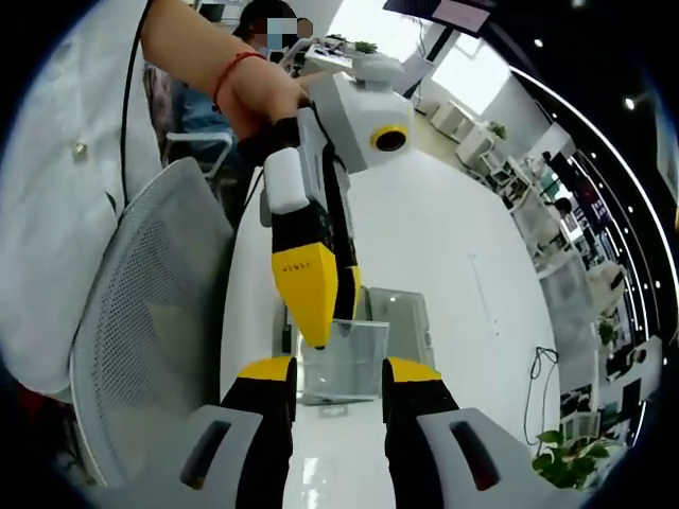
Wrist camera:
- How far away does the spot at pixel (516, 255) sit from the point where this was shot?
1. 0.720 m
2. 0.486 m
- 1
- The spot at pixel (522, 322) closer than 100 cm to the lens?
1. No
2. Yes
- 2
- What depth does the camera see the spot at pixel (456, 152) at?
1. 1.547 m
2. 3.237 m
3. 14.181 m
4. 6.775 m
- 2
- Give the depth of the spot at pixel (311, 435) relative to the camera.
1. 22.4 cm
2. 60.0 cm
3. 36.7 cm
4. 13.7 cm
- 1
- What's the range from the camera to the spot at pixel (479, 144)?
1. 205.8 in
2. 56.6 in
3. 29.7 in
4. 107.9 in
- 4
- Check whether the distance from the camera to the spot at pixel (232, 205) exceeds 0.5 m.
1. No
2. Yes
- 2
